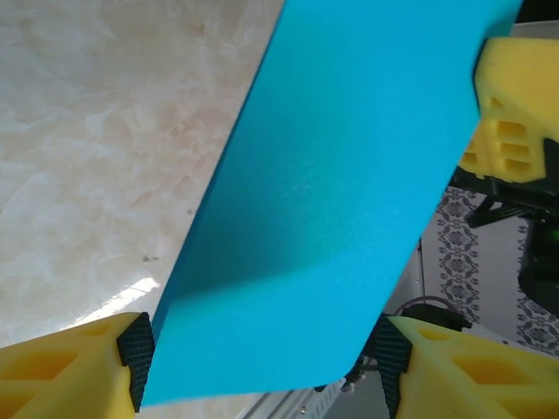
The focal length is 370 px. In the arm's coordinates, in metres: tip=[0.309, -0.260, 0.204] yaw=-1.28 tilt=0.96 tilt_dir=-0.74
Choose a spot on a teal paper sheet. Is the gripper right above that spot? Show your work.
Teal paper sheet: pixel (358, 118)
Going straight down, the gripper lands at: (233, 321)
Offset right in the image: about 0.022 m
Offset up in the image: about 0.056 m
Image right, in the arm's axes = (cos(yaw), sin(yaw)) = (cos(-1.28), sin(-1.28)) = (0.287, -0.958)
Image up, in the arm's axes = (-sin(yaw), cos(yaw)) = (0.958, 0.287)
Move = offset right * image right + offset up * image up = 0.022 * (0.287, -0.958) + 0.056 * (0.958, 0.287) = (0.060, -0.005) m
New position = tip + move = (0.309, -0.260) + (0.060, -0.005) = (0.369, -0.265) m
Distance to move = sqrt(0.060^2 + (-0.005)^2) = 0.060 m
Lined up (within 0.02 m)? 0.060 >= 0.02, so no
